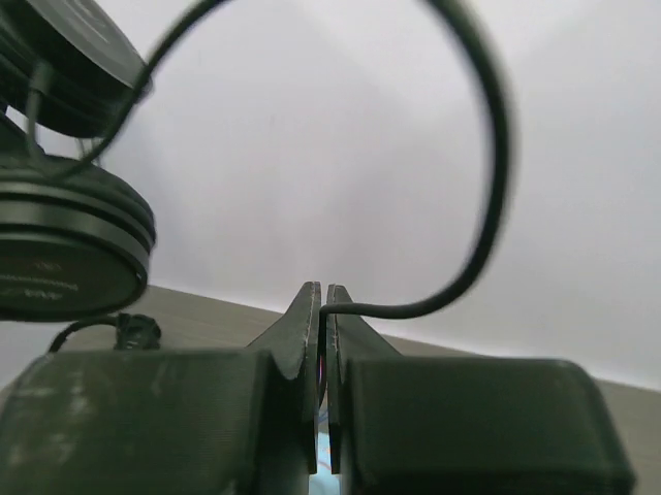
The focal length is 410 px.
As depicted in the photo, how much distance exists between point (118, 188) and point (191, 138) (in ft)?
2.123

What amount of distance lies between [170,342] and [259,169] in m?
0.360

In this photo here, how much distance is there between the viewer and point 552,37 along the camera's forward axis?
50.5cm

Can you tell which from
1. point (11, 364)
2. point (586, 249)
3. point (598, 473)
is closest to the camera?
point (598, 473)

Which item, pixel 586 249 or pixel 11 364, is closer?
pixel 586 249

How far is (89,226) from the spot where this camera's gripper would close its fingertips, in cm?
8.0

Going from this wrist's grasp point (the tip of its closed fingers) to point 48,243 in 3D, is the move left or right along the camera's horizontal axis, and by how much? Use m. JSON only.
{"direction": "left", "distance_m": 0.081}

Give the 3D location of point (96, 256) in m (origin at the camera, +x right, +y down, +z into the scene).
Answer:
(-0.075, 0.003, 0.128)

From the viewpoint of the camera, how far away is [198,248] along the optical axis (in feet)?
2.747

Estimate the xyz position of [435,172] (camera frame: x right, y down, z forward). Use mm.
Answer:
(159, -115, 624)

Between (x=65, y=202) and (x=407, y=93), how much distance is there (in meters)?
0.545

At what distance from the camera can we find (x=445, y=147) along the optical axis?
603 mm

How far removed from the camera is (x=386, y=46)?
0.568 m

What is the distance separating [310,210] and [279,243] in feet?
0.325

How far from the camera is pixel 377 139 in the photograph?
2.066 feet

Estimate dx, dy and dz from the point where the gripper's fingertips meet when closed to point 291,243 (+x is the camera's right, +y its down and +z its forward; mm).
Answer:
(-73, -24, 614)

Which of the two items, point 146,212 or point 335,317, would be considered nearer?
point 335,317

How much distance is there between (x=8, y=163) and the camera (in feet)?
0.386

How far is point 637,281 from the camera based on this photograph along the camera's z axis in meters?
0.603

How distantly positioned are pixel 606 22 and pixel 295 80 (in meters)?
0.414

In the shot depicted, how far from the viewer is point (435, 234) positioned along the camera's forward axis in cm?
66.8

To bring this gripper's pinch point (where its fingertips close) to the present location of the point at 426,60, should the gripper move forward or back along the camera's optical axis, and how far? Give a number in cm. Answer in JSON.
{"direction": "forward", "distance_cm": 41.1}

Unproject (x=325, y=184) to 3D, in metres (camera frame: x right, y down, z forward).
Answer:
(-0.011, -0.107, 0.689)

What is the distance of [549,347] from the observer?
69.6cm

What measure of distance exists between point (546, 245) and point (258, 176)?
49.0cm

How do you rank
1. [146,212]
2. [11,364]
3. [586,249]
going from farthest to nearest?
[11,364] > [586,249] > [146,212]

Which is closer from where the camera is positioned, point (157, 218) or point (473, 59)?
point (473, 59)
